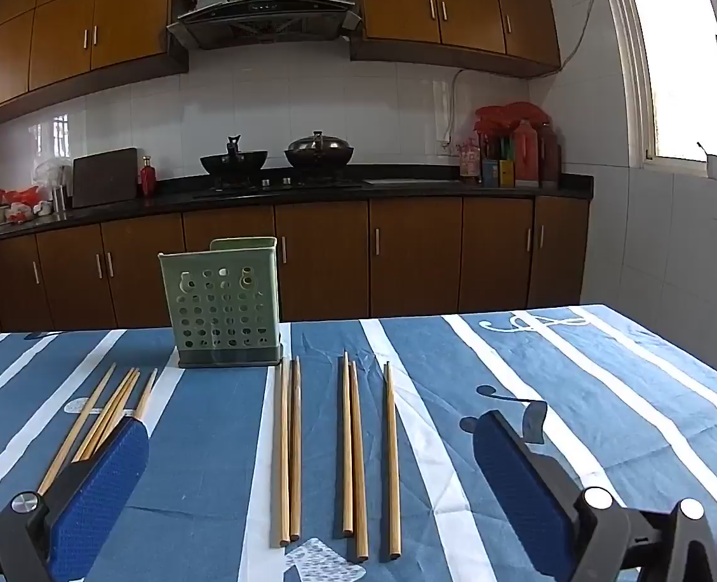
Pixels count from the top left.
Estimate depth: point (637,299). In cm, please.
About 147.2 centimeters from the camera.
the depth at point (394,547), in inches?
Somewhere near 8.3 inches.
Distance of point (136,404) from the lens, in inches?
About 14.1 inches.
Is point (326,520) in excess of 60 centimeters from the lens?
No
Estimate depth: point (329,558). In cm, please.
20.8 centimeters from the camera.
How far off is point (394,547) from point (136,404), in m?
It comes to 0.305 meters.
